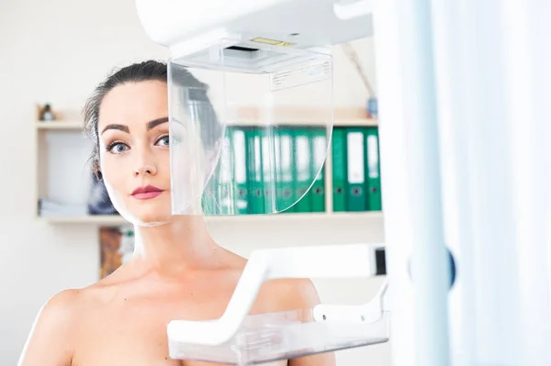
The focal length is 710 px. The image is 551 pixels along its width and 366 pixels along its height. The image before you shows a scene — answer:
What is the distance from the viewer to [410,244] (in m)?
0.60

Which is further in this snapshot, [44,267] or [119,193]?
[44,267]

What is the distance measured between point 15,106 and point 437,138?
9.47 ft

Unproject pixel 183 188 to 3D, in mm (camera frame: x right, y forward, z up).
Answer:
(-139, 1079, -8)

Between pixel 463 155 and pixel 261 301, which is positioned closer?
pixel 463 155

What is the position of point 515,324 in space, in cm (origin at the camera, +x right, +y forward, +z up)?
(21, 62, -12)

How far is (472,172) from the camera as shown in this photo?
0.62m

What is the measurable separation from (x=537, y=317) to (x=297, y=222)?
2725 millimetres

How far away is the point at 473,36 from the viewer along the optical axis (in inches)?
25.0

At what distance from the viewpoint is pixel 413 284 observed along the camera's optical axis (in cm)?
57

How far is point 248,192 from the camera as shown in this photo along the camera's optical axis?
3.65ft

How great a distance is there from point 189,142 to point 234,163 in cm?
9

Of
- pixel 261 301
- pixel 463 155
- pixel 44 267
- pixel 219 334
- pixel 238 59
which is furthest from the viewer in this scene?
pixel 44 267

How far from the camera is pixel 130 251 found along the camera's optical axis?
3.16 m

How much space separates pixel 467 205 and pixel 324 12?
0.31 m

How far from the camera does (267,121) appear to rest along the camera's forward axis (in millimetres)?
1130

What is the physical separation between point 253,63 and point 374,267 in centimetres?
42

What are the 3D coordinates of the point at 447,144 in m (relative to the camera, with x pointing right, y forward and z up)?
(0.15, 0.62, 0.03)

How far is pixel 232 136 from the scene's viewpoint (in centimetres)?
112

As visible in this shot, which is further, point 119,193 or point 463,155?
point 119,193

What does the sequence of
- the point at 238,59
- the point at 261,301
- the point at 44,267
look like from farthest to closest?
the point at 44,267
the point at 261,301
the point at 238,59

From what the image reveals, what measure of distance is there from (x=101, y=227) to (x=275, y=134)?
218cm

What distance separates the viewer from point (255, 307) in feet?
4.70
